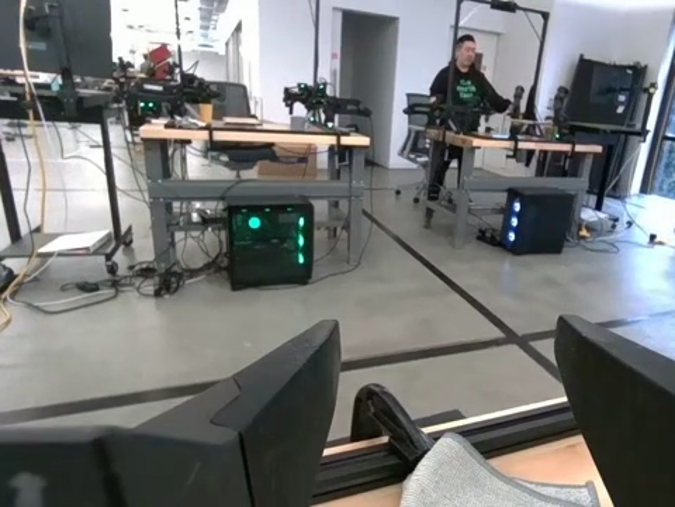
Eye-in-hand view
The TCP must translate sideways to align with the grey cloth at pixel (x=453, y=479), by 21 mm to the right.
In the end effector frame, the vertical misalignment between the approach axis and the grey cloth at pixel (x=453, y=479) is 174 mm down.
